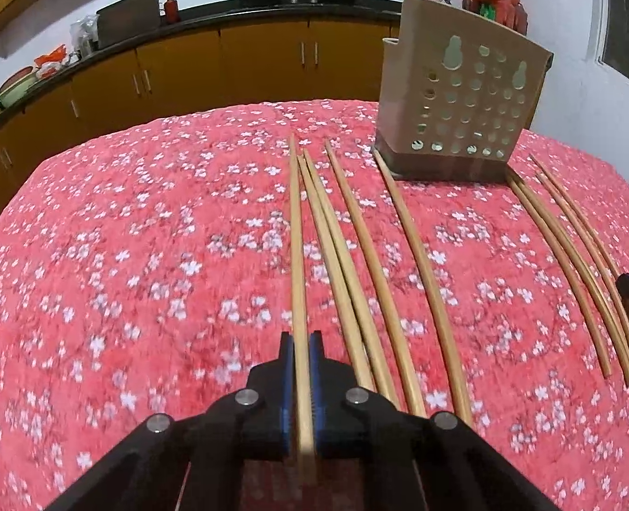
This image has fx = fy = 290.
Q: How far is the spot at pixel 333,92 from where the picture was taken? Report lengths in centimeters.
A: 120.7 cm.
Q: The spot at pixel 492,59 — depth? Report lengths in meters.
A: 0.135 m.
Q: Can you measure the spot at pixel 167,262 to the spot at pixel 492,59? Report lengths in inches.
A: 10.0 in.
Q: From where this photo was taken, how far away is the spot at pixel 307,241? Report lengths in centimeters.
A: 17.0 cm.
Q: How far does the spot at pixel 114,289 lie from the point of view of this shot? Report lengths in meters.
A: 0.142 m.
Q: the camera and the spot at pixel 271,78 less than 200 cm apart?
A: Yes.
